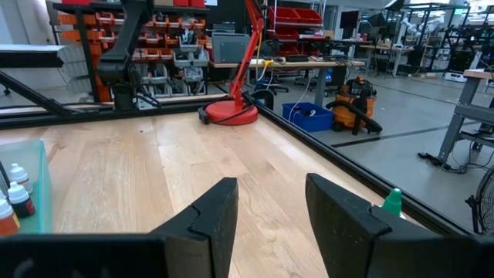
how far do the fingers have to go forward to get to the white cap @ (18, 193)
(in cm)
16.4 cm
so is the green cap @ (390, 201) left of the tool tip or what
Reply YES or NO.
NO
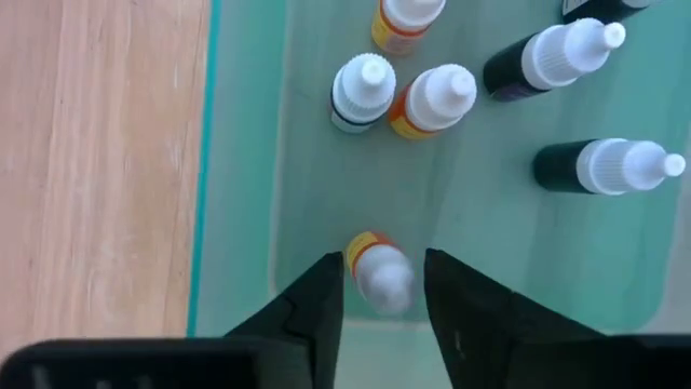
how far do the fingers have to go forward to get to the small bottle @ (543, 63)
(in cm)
1.4 cm
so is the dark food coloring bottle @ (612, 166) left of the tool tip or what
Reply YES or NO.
NO
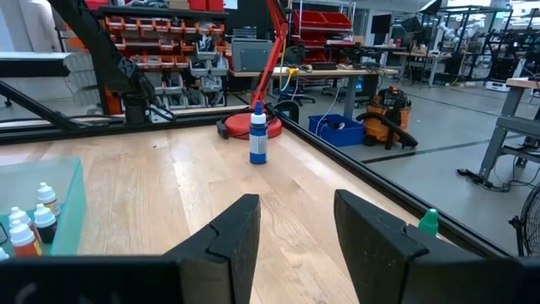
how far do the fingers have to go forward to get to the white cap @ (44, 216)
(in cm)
16.4 cm
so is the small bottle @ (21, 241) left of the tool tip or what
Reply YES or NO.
YES
